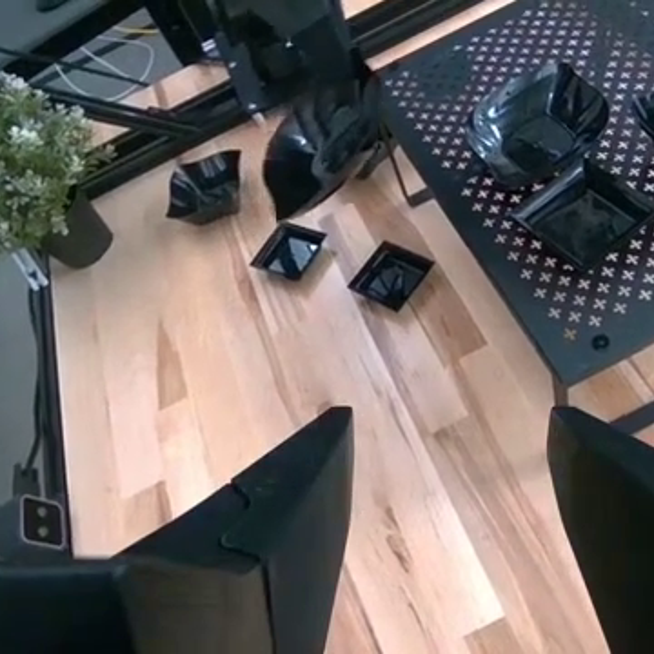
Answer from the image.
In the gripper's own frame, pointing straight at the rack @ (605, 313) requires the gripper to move down.
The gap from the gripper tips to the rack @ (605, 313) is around 241 mm.
